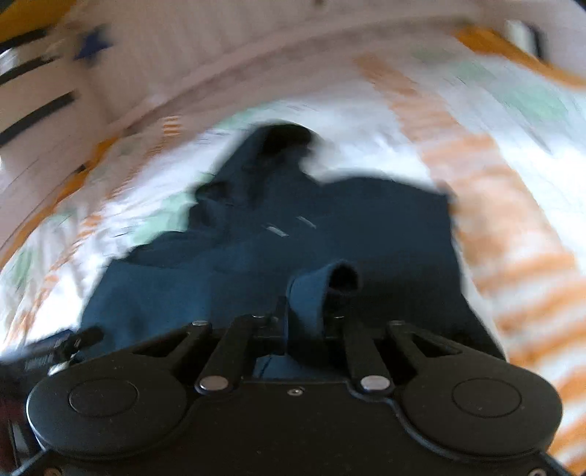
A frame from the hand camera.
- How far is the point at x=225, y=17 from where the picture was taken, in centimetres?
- Roughly 77.1 cm from the viewpoint.
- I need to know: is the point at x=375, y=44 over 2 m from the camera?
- No.
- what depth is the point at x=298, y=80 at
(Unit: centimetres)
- Looks like 78.2 cm.
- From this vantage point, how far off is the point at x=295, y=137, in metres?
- Somewhere near 0.371 m.
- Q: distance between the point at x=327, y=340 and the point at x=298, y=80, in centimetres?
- About 89.0 cm.
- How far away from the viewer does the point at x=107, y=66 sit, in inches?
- Estimated at 34.7 in.
